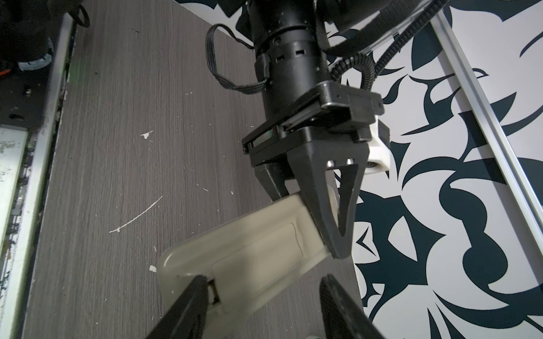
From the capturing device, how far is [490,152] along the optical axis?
20.21 inches

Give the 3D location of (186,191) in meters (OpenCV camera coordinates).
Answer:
(-0.147, 0.035, 0.349)

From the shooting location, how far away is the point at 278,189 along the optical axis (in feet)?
0.530

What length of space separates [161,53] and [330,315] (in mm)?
471

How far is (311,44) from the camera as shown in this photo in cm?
14.8

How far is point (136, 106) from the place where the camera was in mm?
330

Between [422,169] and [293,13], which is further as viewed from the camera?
[422,169]

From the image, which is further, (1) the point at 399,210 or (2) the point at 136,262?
(1) the point at 399,210

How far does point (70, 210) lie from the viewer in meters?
0.240

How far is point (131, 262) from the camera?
0.268 meters

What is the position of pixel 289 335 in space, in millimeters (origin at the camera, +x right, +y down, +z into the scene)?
(35, 310, 413)

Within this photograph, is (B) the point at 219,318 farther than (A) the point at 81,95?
No

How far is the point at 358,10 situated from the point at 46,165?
359mm

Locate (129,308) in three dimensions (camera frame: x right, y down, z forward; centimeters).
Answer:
(-17.9, 16.4, 25.4)

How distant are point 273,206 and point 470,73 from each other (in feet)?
2.226

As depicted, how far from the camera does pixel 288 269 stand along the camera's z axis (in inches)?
4.86

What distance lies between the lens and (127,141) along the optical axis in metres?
0.305

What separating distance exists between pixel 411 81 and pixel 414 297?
23.29 inches

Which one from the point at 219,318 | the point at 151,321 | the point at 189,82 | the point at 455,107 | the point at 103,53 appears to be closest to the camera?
the point at 219,318

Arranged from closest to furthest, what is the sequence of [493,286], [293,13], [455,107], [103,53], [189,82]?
[293,13] < [103,53] < [189,82] < [493,286] < [455,107]

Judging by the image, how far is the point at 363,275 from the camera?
2.231ft

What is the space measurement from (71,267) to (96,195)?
0.270ft

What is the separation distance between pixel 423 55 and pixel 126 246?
33.55 inches
